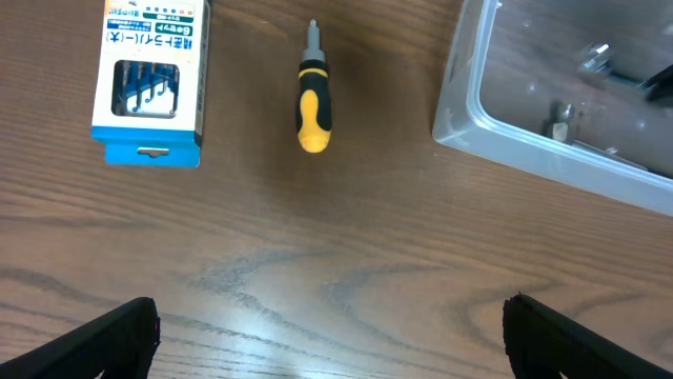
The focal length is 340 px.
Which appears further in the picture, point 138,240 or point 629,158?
point 629,158

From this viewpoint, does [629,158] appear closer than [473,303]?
No

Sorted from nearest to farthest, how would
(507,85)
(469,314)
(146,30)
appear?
(146,30) → (469,314) → (507,85)

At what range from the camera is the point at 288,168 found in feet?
0.965

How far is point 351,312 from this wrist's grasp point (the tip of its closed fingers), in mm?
207

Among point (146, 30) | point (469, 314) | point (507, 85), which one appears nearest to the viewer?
point (146, 30)

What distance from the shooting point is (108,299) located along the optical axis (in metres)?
0.269

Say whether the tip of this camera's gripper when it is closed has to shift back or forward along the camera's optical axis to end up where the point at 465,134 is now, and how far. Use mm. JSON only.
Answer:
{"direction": "forward", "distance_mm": 157}

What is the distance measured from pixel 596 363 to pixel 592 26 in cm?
39.7

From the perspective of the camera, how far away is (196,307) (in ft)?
0.906

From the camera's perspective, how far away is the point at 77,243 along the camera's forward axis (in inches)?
10.62

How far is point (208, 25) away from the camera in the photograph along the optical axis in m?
0.291

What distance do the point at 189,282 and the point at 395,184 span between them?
192 millimetres

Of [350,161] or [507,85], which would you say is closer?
[350,161]

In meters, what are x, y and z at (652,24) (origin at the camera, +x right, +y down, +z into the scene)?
(0.321, -0.169, 0.347)

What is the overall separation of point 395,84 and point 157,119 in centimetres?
20.3

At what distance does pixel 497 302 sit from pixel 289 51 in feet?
0.959

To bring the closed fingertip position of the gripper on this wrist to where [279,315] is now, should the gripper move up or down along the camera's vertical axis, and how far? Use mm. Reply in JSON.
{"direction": "down", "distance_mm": 70}

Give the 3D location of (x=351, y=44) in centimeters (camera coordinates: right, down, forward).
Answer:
(1.1, -13.2, 30.9)

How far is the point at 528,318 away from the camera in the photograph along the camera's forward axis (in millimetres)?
84

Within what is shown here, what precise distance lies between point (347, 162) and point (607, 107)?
0.873 ft

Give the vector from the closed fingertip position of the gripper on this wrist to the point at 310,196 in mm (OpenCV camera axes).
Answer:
(-24, -28, 199)

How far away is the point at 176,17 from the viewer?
27.0cm

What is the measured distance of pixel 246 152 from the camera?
0.291 m

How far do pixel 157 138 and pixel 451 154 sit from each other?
0.248m

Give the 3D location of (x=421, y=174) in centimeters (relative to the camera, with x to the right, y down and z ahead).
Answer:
(7.3, -1.4, 30.7)

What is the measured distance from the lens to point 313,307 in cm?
28.7
